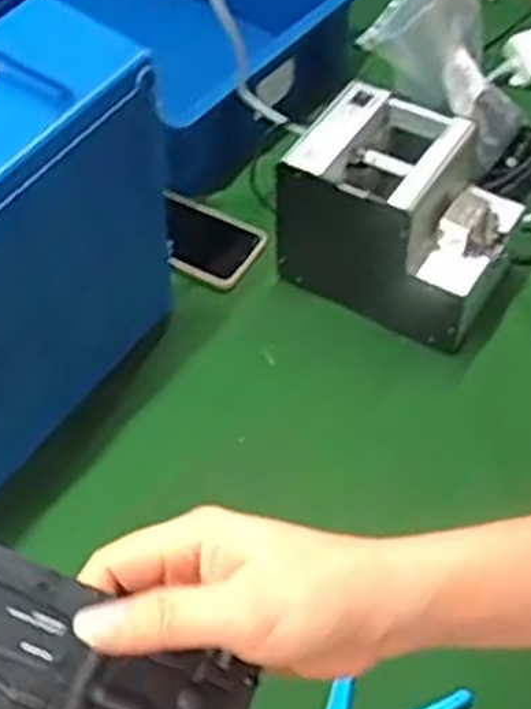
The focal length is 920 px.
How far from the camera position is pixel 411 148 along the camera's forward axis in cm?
84.2

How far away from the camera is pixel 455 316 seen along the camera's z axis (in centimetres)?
78.5

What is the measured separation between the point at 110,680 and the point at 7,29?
17.65 inches

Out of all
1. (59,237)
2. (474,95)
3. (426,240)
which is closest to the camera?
(59,237)

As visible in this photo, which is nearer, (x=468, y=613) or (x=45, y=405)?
(x=468, y=613)

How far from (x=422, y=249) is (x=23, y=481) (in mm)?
413

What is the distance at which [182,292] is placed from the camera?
34.05 inches

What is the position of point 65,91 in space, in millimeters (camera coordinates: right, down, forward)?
(-125, -163, 578)

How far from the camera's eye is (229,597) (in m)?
0.314

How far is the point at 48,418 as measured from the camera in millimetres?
697

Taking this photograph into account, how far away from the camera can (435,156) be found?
0.782 metres

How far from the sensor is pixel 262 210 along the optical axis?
3.001ft

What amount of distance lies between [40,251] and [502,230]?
39.4cm

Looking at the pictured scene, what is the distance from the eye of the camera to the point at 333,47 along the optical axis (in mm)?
1050

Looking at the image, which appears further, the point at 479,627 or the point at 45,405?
the point at 45,405

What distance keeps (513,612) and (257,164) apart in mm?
634

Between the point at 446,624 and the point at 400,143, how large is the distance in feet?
1.901

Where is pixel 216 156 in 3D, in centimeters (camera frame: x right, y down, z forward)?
(-4.8, -19.2, 90.8)

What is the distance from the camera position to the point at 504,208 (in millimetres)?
804

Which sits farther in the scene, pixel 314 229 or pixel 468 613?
pixel 314 229

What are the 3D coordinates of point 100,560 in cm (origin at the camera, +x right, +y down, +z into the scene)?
(-6.2, 7.8, 34.2)

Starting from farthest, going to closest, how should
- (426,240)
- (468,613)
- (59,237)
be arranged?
(426,240), (59,237), (468,613)

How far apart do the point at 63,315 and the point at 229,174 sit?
0.306 m
